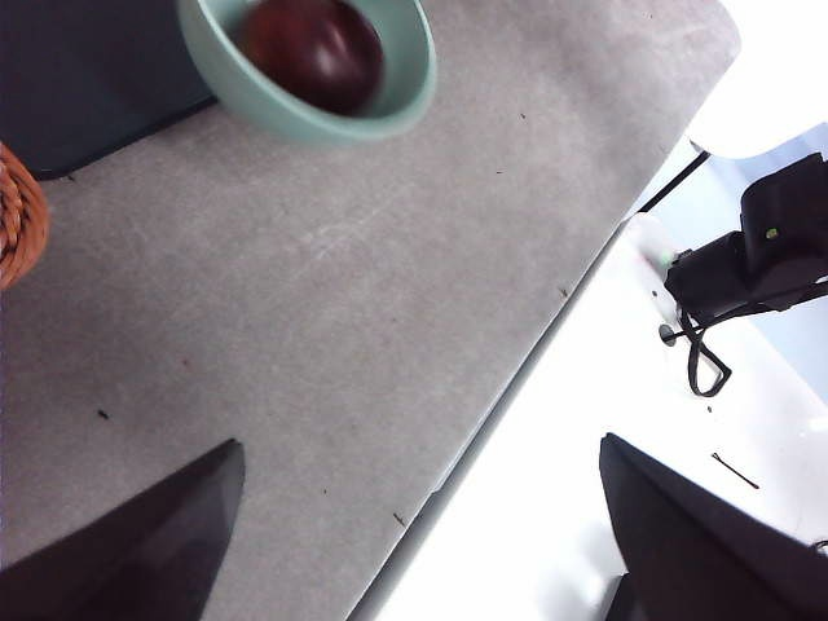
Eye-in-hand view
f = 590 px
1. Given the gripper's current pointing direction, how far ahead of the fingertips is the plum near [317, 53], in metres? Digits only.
0.210
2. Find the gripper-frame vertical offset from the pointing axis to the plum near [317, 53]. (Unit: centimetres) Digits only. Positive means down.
-8.8
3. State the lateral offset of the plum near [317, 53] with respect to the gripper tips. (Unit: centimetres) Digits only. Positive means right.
-5.3
